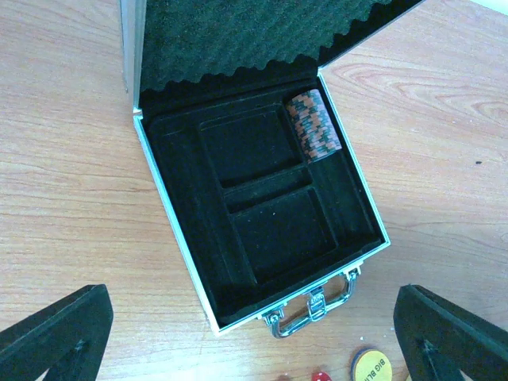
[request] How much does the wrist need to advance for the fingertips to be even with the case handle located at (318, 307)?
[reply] The case handle located at (318, 307) is 160 mm ahead.
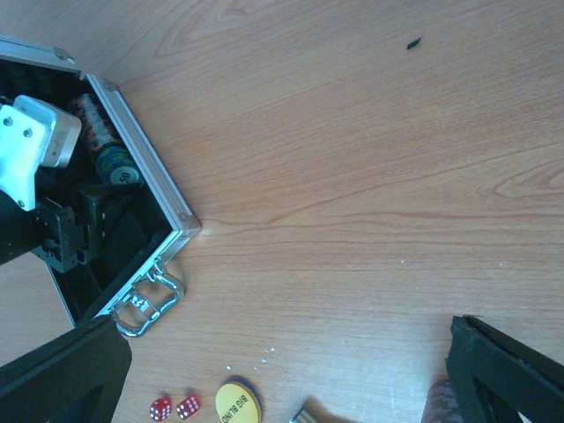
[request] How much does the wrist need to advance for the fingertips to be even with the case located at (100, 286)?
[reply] The case located at (100, 286) is 229 mm ahead.
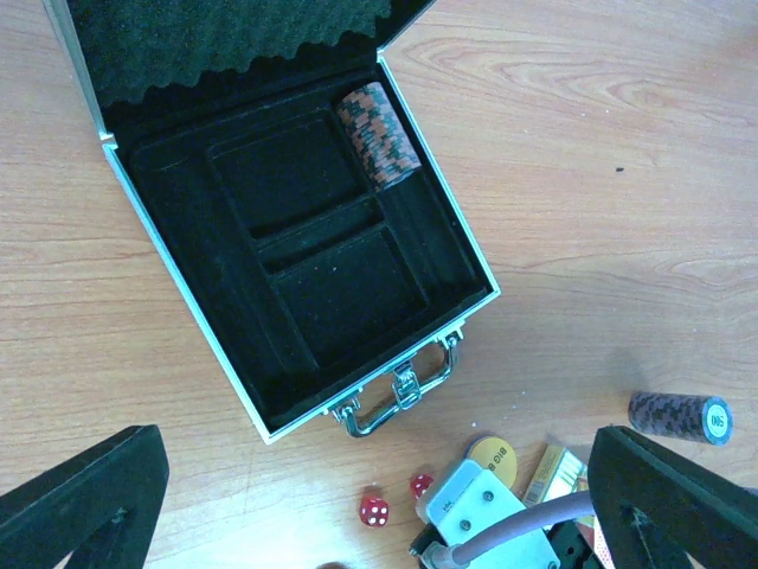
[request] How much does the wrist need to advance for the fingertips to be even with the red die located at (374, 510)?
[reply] The red die located at (374, 510) is 152 mm ahead.
